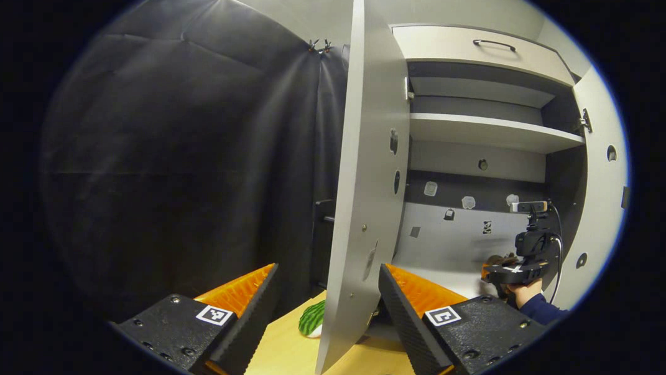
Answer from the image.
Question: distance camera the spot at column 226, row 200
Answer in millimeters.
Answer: 532 millimeters, roughly.

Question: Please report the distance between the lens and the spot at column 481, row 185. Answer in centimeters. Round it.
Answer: About 51 centimeters.

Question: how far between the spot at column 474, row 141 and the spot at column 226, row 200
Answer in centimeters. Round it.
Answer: I get 76 centimeters.

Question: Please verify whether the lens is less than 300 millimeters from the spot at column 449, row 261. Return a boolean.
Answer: False

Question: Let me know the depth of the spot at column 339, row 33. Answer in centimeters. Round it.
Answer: 73 centimeters.

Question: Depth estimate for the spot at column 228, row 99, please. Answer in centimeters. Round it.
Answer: Approximately 48 centimeters.

